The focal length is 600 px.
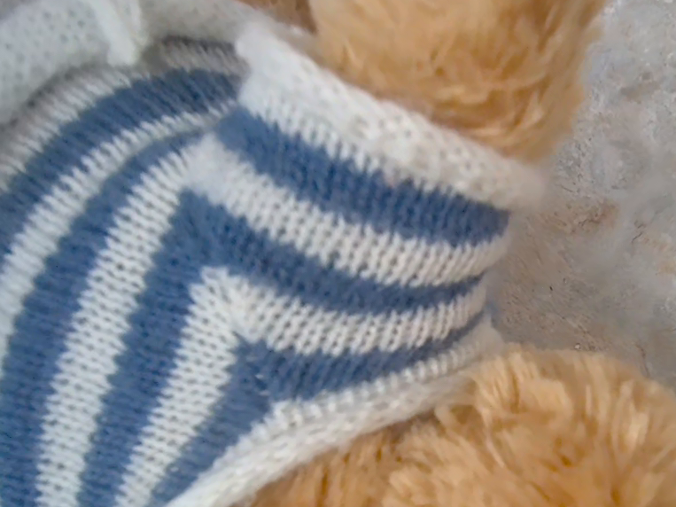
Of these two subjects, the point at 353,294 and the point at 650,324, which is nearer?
the point at 353,294

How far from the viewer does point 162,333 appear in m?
0.10

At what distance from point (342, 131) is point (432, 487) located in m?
0.05

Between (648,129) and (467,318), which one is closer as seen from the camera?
(467,318)

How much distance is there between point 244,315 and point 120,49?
0.170 ft

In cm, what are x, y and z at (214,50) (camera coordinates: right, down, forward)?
(-2.1, -3.5, 13.5)

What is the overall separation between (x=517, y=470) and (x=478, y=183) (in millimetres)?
40

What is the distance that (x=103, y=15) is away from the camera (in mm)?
123

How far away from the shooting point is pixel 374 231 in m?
0.09

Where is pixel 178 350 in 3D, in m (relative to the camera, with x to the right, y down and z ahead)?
(-0.023, 0.015, 0.102)

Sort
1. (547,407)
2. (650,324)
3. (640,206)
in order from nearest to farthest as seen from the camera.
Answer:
(547,407)
(650,324)
(640,206)

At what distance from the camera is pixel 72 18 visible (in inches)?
4.82

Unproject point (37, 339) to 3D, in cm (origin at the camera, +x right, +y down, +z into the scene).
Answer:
(-4.6, 1.4, 11.2)

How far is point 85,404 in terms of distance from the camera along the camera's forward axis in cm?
10.8

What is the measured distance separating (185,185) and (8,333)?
0.04 m

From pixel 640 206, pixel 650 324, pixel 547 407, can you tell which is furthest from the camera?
pixel 640 206

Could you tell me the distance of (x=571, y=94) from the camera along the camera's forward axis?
0.09m

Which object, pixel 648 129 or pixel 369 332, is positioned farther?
pixel 648 129

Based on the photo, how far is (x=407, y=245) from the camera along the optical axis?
92 mm

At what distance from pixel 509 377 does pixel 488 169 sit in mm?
31

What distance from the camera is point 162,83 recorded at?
0.12 metres

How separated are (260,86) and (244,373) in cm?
4.0

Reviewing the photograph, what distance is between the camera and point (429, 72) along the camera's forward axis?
0.09 m
